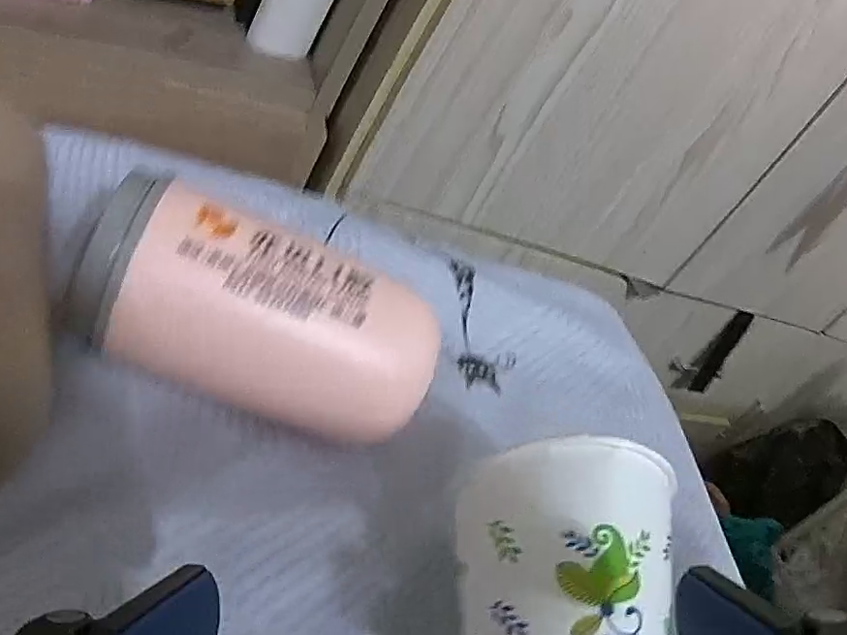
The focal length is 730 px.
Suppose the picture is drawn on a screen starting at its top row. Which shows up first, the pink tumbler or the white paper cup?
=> the pink tumbler
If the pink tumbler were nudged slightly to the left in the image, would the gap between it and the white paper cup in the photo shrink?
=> no
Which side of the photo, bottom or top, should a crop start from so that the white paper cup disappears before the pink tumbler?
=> bottom
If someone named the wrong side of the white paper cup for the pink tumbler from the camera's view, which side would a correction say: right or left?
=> left
